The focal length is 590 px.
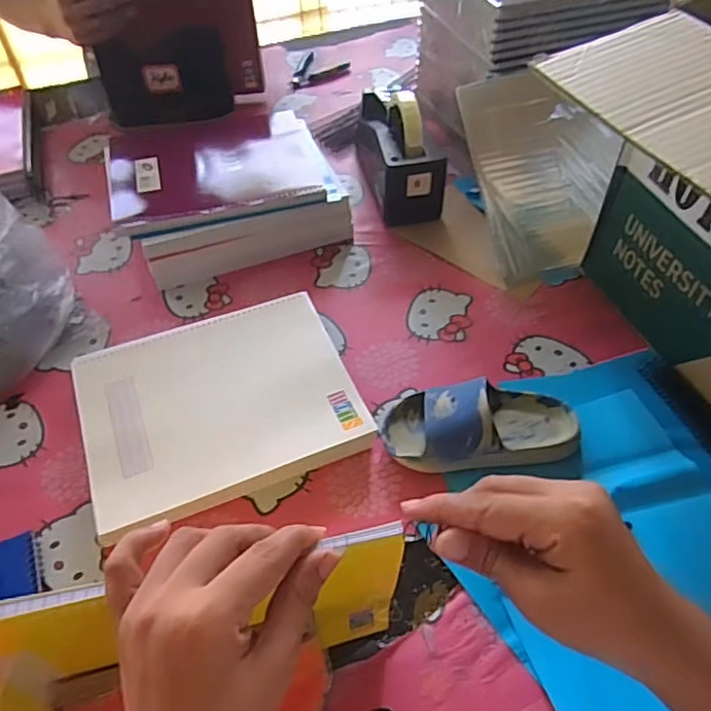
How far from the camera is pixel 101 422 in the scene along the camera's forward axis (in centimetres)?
55.1

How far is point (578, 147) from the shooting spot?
710 mm

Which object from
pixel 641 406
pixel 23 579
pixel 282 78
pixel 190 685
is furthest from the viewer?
pixel 282 78

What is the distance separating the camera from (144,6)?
85.5 cm

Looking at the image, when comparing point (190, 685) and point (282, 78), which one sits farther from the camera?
point (282, 78)

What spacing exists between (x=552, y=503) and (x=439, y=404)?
0.278 m

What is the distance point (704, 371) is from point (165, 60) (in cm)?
86.0

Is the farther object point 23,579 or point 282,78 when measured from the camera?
point 282,78

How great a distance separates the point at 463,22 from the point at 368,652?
0.696 meters

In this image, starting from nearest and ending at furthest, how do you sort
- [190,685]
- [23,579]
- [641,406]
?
[190,685]
[23,579]
[641,406]

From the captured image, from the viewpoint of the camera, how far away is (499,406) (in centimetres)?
57.3

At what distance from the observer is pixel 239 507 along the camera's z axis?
52.8 cm

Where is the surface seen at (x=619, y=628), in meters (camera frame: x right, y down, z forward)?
(0.112, 0.116, 0.252)

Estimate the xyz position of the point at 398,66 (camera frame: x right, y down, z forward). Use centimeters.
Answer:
(7.8, -52.0, 106.4)

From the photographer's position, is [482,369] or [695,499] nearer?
[695,499]

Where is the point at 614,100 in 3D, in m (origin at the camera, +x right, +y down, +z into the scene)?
(0.187, -0.184, 0.427)

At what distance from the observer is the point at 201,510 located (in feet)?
1.687

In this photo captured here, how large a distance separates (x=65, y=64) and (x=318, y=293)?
1.295 metres

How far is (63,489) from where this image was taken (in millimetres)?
543

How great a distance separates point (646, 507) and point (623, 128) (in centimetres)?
32.1

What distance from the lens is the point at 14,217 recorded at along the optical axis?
0.639 metres

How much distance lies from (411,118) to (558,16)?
19.3 cm

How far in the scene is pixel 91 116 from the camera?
0.975 metres
